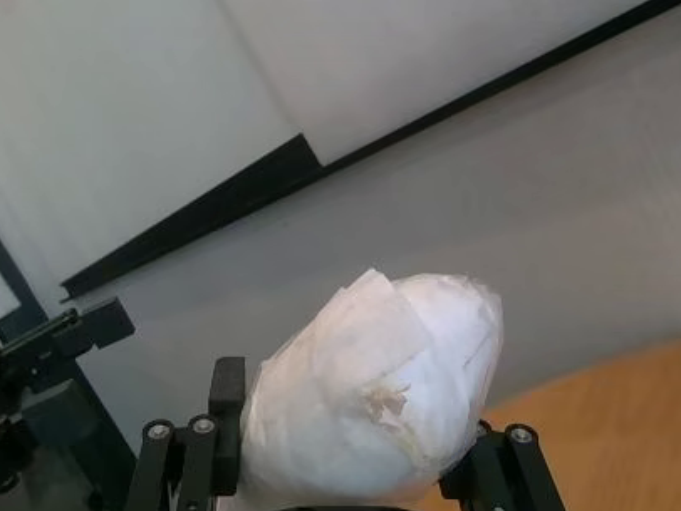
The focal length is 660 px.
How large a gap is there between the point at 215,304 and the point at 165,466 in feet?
3.500

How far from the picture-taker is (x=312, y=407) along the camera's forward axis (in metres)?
0.124

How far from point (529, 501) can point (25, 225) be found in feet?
6.394

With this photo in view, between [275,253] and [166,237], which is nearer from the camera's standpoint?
[275,253]

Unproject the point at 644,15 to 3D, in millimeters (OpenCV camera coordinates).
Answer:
(190, -150, 417)

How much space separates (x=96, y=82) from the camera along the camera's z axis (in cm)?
105.8

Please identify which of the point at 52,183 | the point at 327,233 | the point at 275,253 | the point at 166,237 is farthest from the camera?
the point at 52,183

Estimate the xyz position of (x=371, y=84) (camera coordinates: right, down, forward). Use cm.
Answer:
(2.9, -16.0, 61.2)

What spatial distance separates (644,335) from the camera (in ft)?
1.930

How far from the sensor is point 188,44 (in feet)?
2.675

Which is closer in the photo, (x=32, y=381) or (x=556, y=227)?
(x=32, y=381)

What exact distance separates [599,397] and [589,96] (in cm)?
23.1

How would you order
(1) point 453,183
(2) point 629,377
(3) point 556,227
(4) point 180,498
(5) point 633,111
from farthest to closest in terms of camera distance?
(1) point 453,183 → (3) point 556,227 → (2) point 629,377 → (5) point 633,111 → (4) point 180,498

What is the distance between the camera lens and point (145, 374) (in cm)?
173.1

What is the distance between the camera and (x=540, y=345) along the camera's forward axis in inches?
26.74

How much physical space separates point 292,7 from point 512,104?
0.234 metres

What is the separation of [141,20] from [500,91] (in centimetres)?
55.7

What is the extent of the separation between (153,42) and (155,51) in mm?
12

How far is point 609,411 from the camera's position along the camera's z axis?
0.511m

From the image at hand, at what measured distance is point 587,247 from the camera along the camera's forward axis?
0.577 meters

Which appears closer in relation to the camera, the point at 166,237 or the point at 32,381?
the point at 32,381

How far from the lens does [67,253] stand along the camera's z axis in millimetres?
1672

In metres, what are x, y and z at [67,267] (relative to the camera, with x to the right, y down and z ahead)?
(-0.734, 0.032, 1.736)
